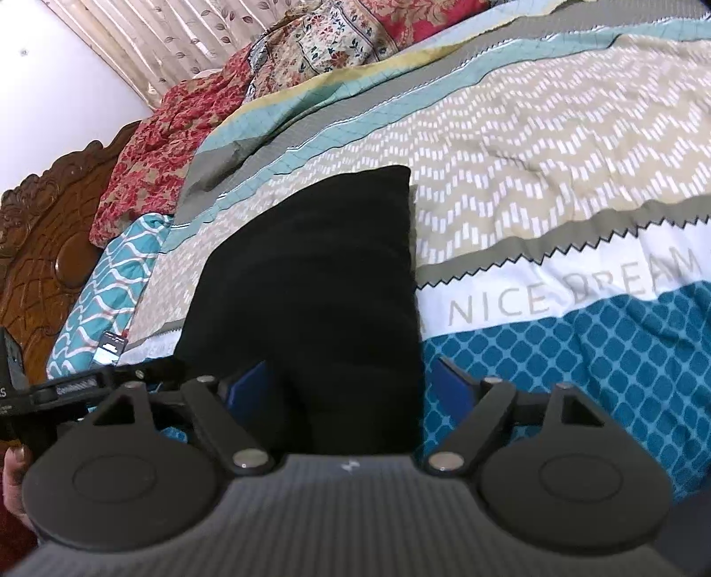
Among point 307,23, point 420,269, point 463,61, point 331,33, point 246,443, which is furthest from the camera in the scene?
point 307,23

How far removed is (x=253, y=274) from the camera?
0.20 m

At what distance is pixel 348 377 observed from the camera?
0.15 metres

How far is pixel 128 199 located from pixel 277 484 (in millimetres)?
1107

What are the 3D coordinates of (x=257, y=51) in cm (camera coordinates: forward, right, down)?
(78.7, -26.8, -70.4)

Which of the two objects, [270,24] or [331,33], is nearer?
[331,33]

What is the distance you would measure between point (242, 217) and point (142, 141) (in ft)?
2.73

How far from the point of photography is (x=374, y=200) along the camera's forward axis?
237 mm

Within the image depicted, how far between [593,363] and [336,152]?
419mm

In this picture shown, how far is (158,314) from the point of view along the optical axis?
54.4 cm

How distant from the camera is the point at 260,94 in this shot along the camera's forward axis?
670 millimetres

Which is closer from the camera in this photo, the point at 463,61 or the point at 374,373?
the point at 374,373

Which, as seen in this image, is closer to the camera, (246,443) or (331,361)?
(246,443)

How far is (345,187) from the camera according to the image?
0.25 meters

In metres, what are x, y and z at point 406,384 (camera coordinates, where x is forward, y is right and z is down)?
(0.149, 0.028, 0.046)

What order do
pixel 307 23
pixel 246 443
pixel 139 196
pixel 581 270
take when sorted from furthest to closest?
1. pixel 139 196
2. pixel 307 23
3. pixel 581 270
4. pixel 246 443

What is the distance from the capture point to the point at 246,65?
82.0 centimetres

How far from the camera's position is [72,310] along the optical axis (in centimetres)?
71.7

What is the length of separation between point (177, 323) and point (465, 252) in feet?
1.31

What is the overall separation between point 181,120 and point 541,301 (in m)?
1.18

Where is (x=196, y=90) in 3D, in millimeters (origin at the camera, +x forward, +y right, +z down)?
(967, -551, -716)

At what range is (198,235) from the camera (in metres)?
0.64

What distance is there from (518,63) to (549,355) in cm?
34.0
